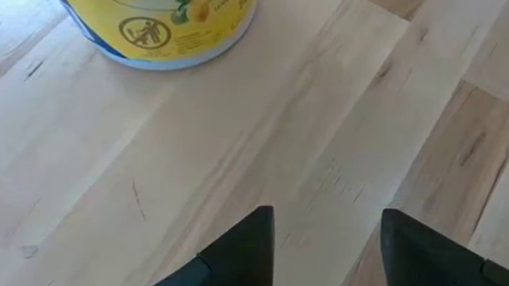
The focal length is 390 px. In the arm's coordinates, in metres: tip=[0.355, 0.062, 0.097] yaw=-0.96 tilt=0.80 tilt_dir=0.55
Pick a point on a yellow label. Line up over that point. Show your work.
Yellow label: at (152, 1)
Where the gripper would land: (308, 282)
Gap right in the image ≈ -0.073 m
Gap up in the image ≈ 0.110 m
Image right, in the arm's axes = (cos(yaw), sin(yaw)) = (cos(-0.96), sin(-0.96)) = (0.574, -0.819)
Image up, in the arm's axes = (-sin(yaw), cos(yaw)) = (0.819, 0.574)
Move = gap right × image right + gap up × image up = -0.073 × (0.574, -0.819) + 0.110 × (0.819, 0.574) = (0.048, 0.123) m
Goal = tip + move = (0.355, 0.062) + (0.048, 0.123) = (0.403, 0.185) m
Distance to move = √(0.048² + 0.123²) = 0.132 m
Already lined up (within 0.02 m)? 0.132 ≥ 0.02, so no
